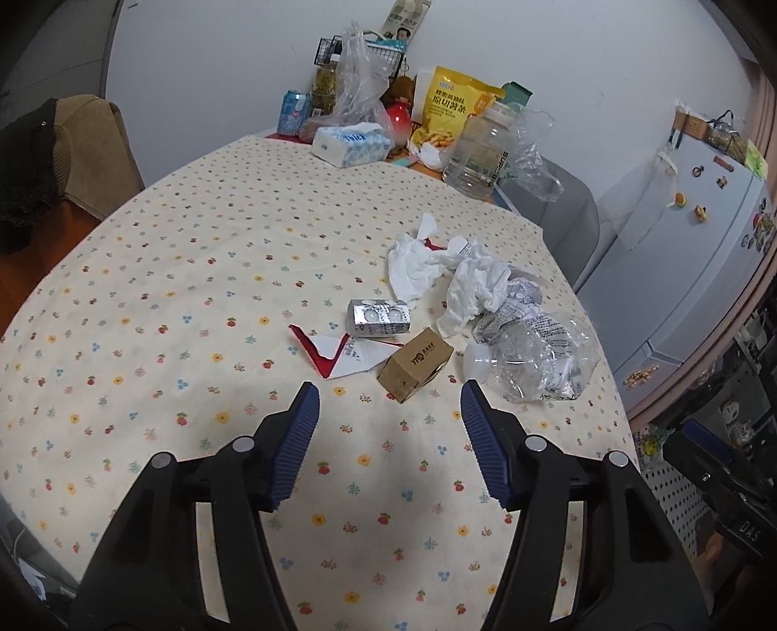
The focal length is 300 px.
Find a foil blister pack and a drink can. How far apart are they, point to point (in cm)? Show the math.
Foil blister pack: at (379, 317), depth ≈ 21.8 cm
Drink can: at (295, 111), depth ≈ 54.7 cm
Gap across the image ≈ 50.5 cm
Depth gap = 54.7 - 21.8 = 32.9 cm
Total distance = √(gap across the image² + depth gap²) = √(50.5² + 32.9²) = 60.3 cm
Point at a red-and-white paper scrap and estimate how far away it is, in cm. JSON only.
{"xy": [335, 353], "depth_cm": 21.3}
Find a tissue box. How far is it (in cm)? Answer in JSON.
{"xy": [350, 143], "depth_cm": 46.7}
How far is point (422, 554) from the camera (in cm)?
13.1
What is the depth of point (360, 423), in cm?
18.6
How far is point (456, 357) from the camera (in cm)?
25.5
